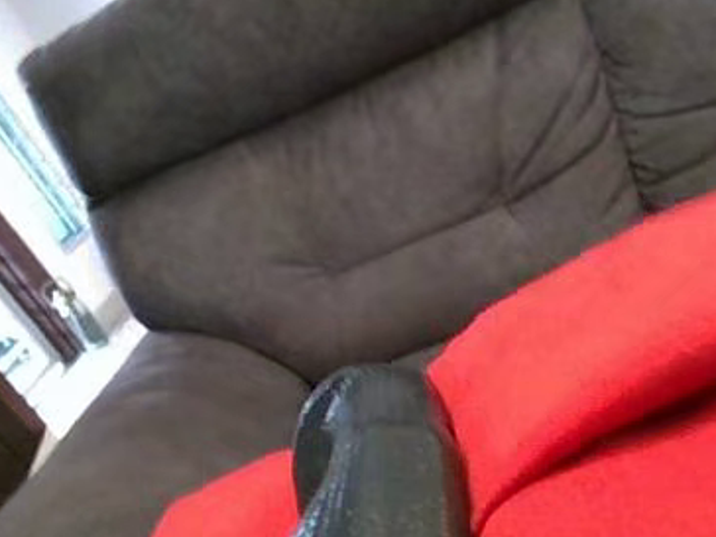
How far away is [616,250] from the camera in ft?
0.295

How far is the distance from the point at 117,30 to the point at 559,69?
0.517 meters

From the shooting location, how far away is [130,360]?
107.7 cm

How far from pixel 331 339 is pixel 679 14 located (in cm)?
53.0

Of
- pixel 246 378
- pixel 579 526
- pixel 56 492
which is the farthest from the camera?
pixel 246 378

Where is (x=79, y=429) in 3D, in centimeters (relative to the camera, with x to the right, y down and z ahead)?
(-32.3, 18.8, 92.4)

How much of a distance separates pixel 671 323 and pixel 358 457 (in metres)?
0.028

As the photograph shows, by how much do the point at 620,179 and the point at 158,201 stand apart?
0.568m

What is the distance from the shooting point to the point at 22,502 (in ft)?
2.629

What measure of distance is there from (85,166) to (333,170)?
335 mm

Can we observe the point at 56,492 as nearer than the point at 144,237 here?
Yes

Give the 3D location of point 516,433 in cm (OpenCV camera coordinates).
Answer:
(1.3, 1.4, 6.6)

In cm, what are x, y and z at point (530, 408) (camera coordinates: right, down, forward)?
(1.5, 1.2, 6.8)

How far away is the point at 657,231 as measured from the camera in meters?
0.085

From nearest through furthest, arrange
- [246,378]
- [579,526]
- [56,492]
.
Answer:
[579,526] → [56,492] → [246,378]

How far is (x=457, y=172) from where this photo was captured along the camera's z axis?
0.927 meters

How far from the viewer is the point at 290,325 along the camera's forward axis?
0.993 meters

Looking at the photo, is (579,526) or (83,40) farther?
(83,40)

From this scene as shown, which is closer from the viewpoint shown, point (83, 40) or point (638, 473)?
point (638, 473)

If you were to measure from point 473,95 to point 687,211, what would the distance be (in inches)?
33.90

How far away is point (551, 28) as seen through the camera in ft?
2.962

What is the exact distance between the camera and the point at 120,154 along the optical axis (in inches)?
40.74

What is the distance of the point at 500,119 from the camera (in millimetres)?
914
